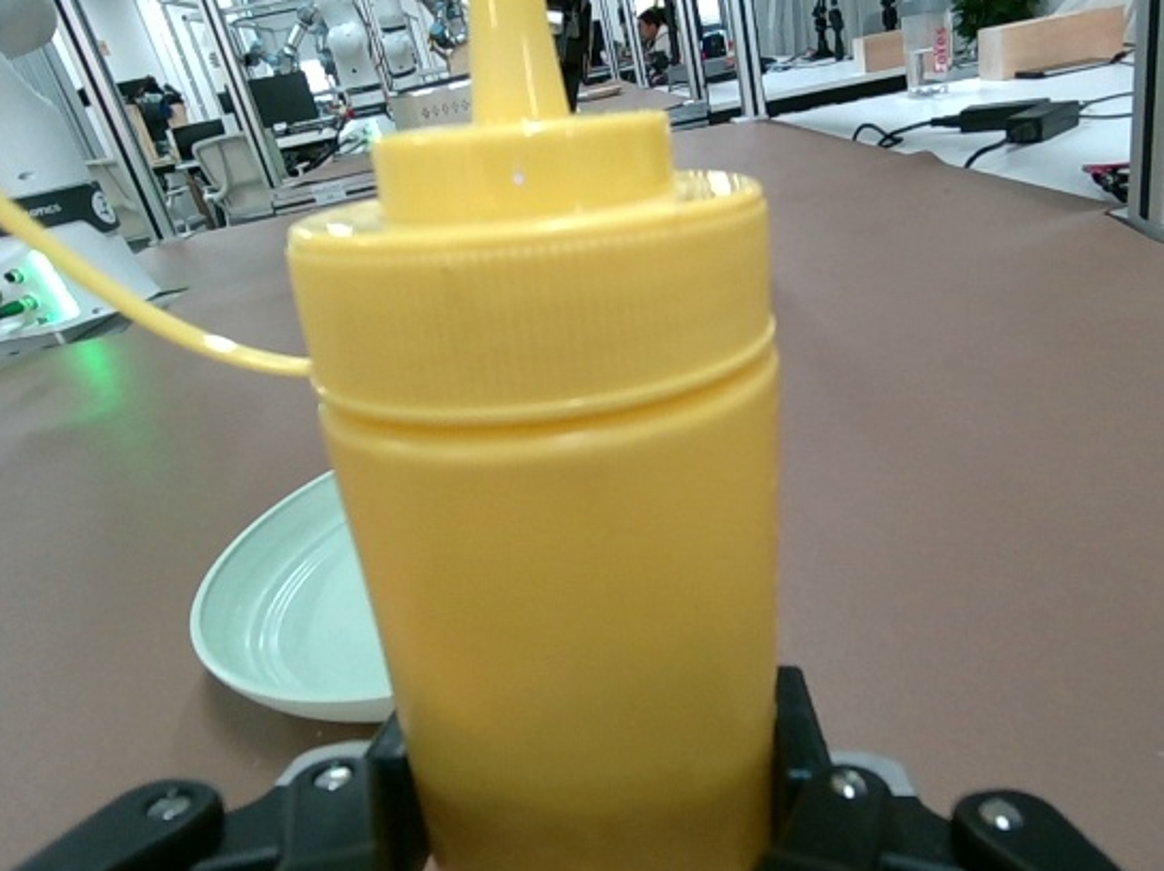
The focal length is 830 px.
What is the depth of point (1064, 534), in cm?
29.0
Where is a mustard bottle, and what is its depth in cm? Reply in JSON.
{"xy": [547, 393], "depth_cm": 8.9}
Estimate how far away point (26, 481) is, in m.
0.52
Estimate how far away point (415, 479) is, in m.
0.09
